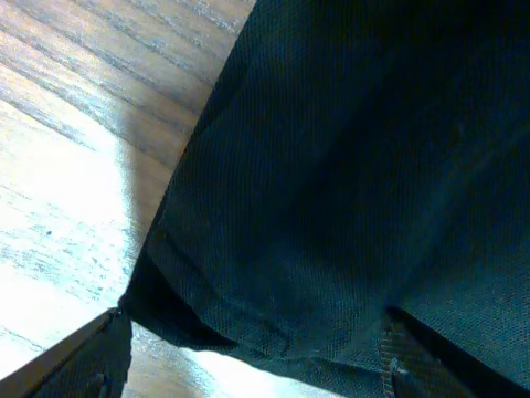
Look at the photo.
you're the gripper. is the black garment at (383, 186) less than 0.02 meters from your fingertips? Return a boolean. False
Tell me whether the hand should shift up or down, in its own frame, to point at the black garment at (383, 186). Up
